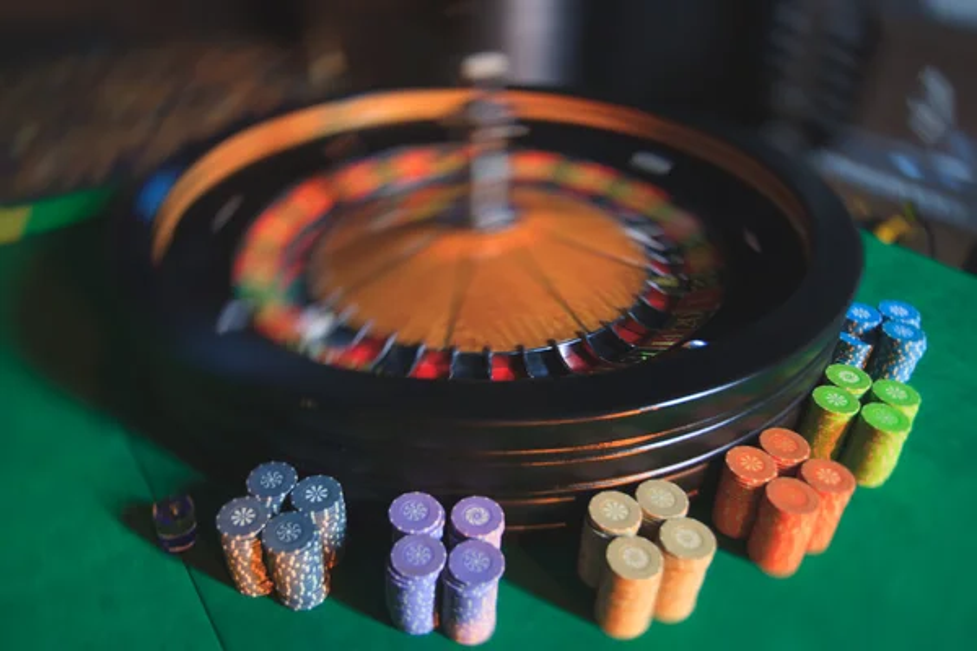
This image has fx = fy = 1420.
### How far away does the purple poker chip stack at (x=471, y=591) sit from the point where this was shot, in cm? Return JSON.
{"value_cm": 102.4}

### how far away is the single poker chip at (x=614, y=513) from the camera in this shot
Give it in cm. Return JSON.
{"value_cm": 107.5}

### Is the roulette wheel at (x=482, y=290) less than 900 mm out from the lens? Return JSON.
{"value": false}

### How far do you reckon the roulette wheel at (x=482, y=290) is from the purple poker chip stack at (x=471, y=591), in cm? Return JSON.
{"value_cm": 38.0}

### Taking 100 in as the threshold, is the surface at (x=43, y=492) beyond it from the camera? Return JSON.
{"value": false}

